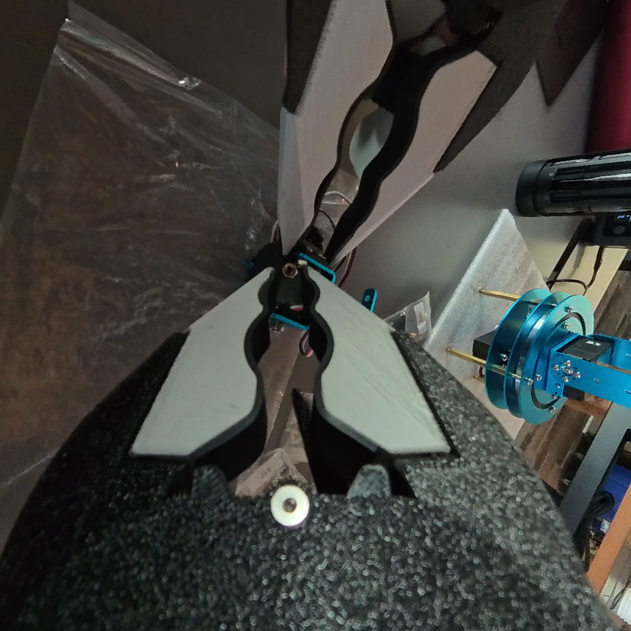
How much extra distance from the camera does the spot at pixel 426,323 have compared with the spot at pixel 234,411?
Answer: ~233 mm
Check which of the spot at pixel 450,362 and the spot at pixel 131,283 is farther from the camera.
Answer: The spot at pixel 450,362
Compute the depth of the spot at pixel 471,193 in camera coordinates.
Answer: ~299 mm
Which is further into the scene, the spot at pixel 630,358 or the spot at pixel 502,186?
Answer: The spot at pixel 502,186
